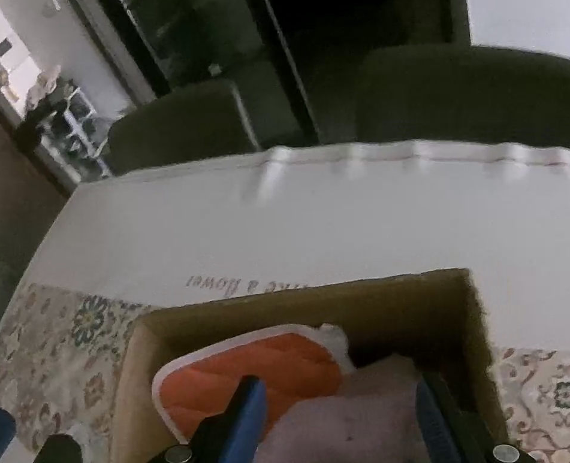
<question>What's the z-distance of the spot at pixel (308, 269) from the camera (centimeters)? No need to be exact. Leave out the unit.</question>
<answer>42</answer>
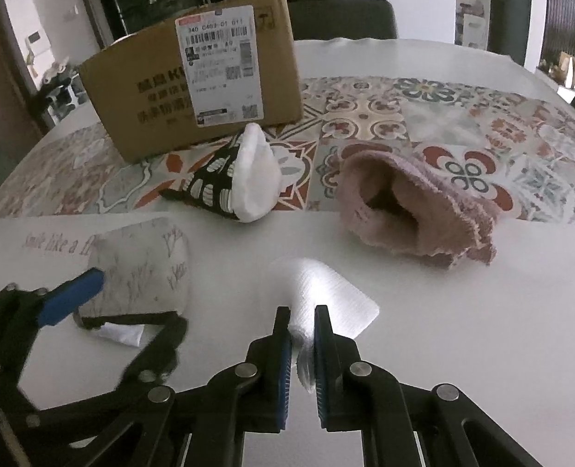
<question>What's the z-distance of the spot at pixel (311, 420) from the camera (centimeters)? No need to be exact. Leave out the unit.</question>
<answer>12</answer>
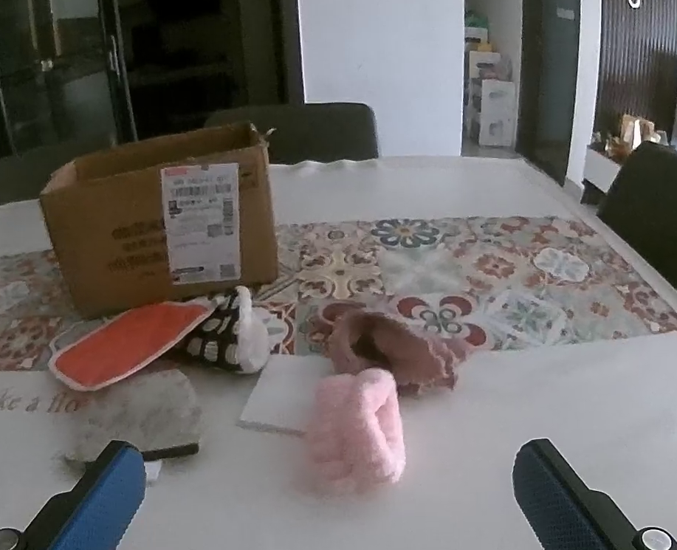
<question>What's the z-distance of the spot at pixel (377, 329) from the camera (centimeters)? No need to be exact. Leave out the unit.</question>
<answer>35</answer>
